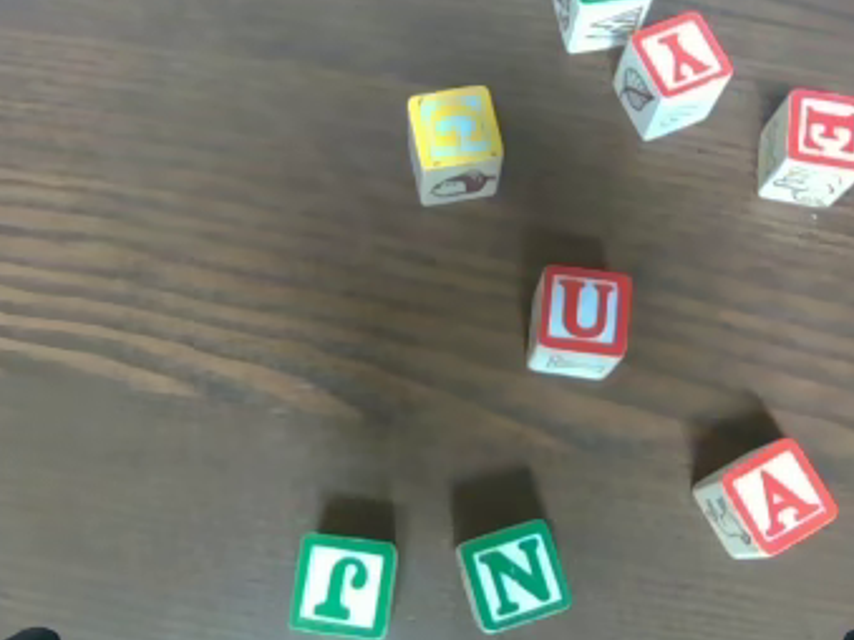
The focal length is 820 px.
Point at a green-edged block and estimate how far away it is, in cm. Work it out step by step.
Pixel: (512, 568)
Endpoints: (498, 531), (528, 620)
Size in pixels = √((528 − 498)² + (620 − 531)²) = 94 px
Physical size ≈ 2.9 cm
Distance = focal length × physical size ÷ size in pixels = 820 × 2.9 ÷ 94 = 25.3 cm
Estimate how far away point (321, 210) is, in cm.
31.9
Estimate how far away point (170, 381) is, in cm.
30.1
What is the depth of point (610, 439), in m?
0.300
